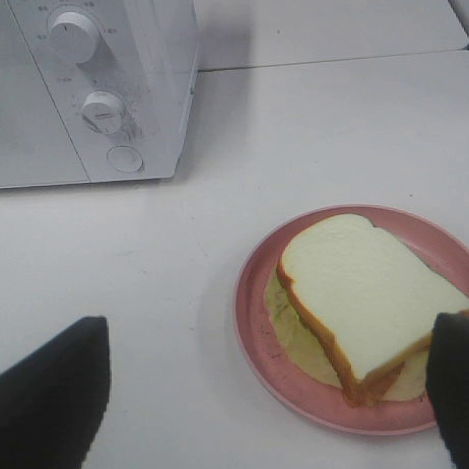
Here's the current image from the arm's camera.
Operator: For the longest reach from an image edge to the thick white-bread sandwich at x=371, y=290, should the arm enter from the left or right edge?
Robot: Left.
Operator: Does hugging the right side of the frame give less or more clearance from the thick white-bread sandwich at x=371, y=290 than hugging the left side?
Robot: Less.
Operator: Which way, right or left, is the wrong direction to pan the camera to centre the round pink plate at x=452, y=255?
Robot: Left.
